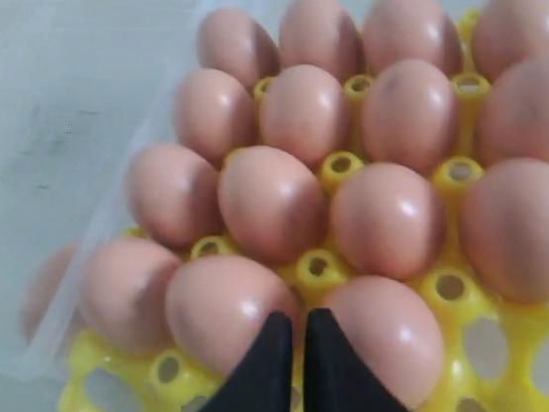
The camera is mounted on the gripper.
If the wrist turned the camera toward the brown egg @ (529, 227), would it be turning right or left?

right

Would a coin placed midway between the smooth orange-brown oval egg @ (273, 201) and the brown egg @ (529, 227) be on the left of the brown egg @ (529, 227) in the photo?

yes

